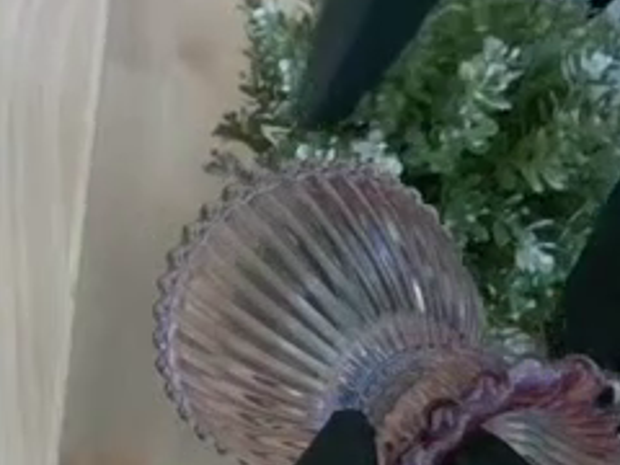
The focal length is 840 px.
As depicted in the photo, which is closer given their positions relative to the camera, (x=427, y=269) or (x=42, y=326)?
(x=427, y=269)

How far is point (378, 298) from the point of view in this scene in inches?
5.07

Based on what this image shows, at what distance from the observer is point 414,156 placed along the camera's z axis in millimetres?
291

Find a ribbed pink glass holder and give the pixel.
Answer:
(344, 324)

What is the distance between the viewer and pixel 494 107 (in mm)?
287

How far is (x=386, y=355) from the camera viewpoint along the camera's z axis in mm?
122

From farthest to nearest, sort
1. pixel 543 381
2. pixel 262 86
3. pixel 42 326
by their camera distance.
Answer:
pixel 262 86 > pixel 42 326 > pixel 543 381

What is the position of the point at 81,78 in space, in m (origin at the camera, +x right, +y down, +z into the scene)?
(-0.083, -0.055, 0.311)

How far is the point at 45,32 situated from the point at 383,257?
0.23 metres

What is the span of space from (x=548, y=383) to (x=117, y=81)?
0.42 m

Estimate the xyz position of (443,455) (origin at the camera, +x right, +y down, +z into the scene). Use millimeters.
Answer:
(15, 25, 91)

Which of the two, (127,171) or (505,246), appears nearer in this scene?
(505,246)

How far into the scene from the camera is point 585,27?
310 mm

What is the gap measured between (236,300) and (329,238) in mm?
17

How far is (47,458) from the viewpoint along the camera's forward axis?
0.25 m

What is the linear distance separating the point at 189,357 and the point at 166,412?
0.30m

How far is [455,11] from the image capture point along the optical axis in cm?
30.0

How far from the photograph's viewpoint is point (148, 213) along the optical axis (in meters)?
0.46
